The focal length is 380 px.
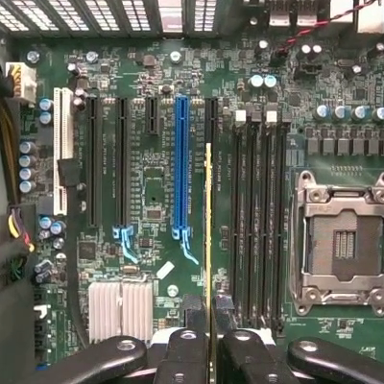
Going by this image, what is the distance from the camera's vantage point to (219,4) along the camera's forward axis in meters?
0.212

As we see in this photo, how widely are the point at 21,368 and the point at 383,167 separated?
0.274 m

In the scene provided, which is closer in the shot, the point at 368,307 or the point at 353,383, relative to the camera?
the point at 353,383

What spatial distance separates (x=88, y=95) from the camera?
26.3 centimetres

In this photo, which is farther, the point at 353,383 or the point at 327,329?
the point at 327,329

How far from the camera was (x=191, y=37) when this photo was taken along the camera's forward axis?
10.33 inches

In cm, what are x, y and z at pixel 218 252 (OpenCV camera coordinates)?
(1.9, 4.3, 27.0)

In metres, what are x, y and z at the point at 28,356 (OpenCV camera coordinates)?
(-0.106, 0.106, 0.240)

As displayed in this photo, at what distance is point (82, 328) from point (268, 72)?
0.733ft

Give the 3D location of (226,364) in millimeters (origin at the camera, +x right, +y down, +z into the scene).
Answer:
(9, 48, 105)

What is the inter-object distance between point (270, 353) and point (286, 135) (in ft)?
0.607

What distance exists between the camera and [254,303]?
270mm

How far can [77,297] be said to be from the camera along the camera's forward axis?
26.9 cm

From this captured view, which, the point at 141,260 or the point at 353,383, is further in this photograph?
the point at 141,260

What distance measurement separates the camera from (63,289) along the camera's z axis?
0.272 m

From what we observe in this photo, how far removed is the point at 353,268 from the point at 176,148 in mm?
150

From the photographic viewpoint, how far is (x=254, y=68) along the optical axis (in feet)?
0.867

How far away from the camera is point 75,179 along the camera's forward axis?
0.249 meters

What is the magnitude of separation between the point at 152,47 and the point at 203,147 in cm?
7.9

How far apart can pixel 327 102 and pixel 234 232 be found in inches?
4.42

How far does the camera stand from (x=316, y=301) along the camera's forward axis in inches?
10.52
